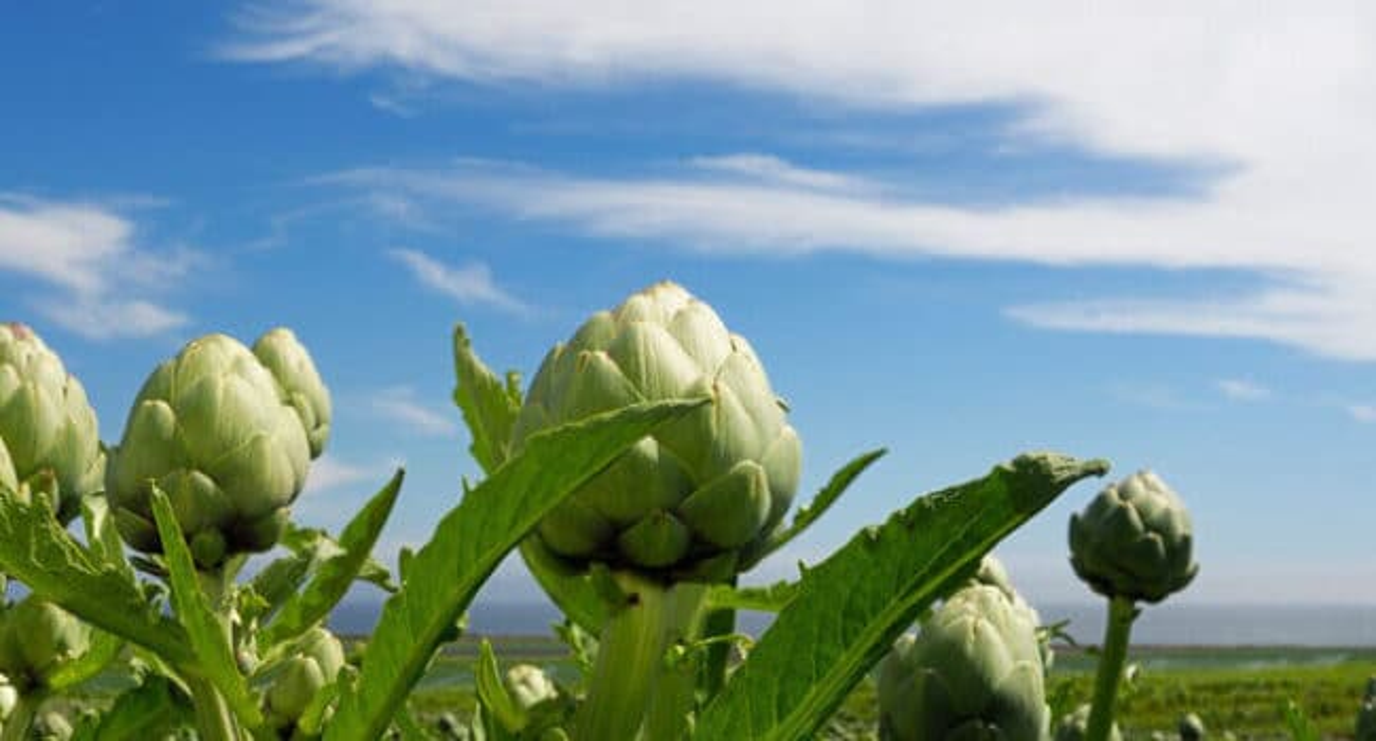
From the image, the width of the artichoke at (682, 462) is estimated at 104 mm.
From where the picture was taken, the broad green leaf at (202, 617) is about 889 mm away.
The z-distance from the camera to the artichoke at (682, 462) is 878 mm.
